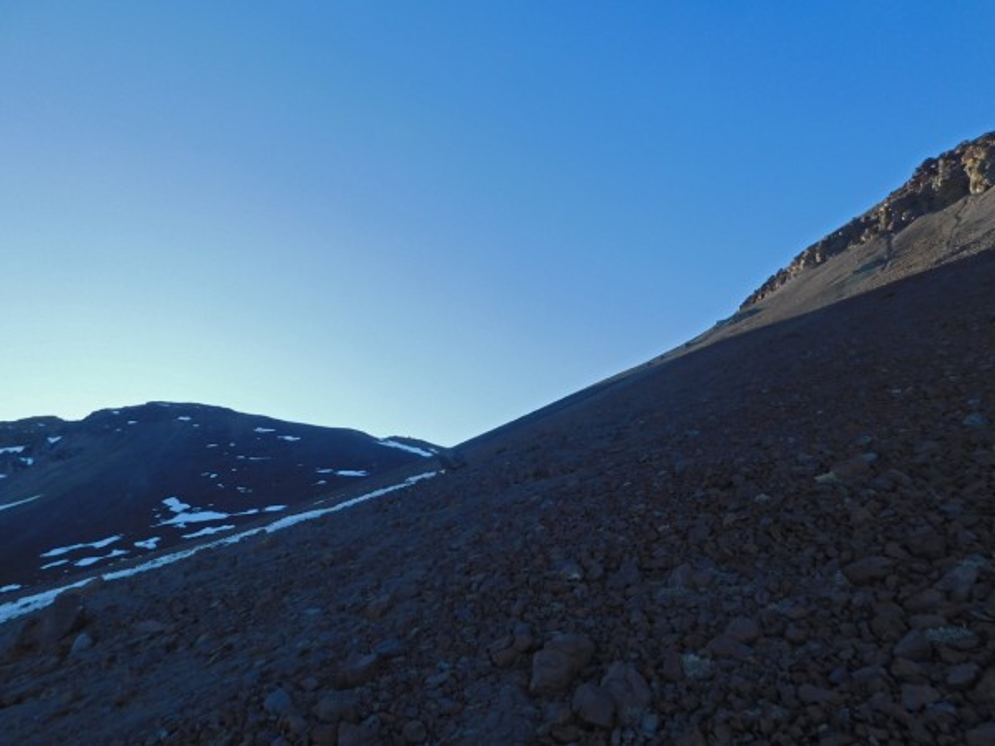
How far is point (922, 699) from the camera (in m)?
3.658
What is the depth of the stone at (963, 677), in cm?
372.1
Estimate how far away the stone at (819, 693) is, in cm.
391.0
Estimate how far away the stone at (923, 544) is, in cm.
540.6
